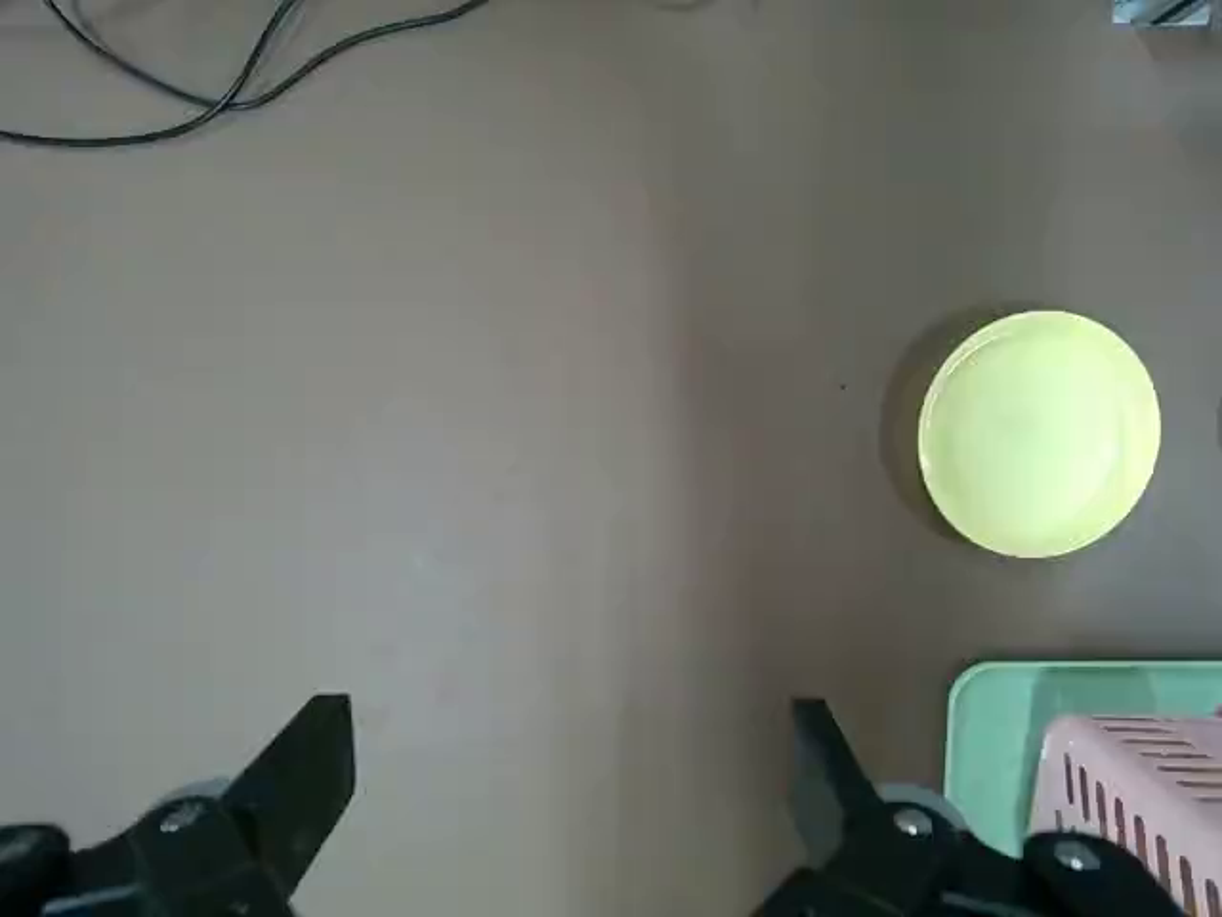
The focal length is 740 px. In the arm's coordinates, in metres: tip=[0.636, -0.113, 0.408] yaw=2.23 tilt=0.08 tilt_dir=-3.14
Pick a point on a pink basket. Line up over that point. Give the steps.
Pink basket: at (1135, 782)
Spot straight below the gripper: (588, 500)
Offset right in the picture ≈ 0.295 m
Offset up in the picture ≈ -0.136 m
Picture right, in the arm's axes = (cos(yaw), sin(yaw)) = (cos(2.23), sin(2.23)) = (-0.612, 0.790)
Picture up, in the arm's axes = (-sin(yaw), cos(yaw)) = (-0.790, -0.612)
Move = offset right * picture right + offset up * picture up = 0.295 * (-0.612, 0.790) + (-0.136) * (-0.790, -0.612) = (-0.073, 0.316) m
Target = tip + move = (0.636, -0.113) + (-0.073, 0.316) = (0.563, 0.203) m
Length of the move = sqrt((-0.073)^2 + 0.316^2) = 0.324 m
Already lined up (within 0.02 m)? 0.324 >= 0.02, so no
